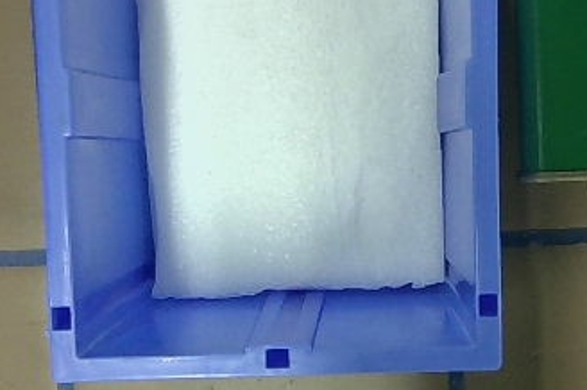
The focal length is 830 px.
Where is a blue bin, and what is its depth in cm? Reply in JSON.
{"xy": [111, 333], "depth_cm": 40.5}
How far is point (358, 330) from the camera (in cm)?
41.0
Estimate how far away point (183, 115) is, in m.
0.468
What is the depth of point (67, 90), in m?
0.366
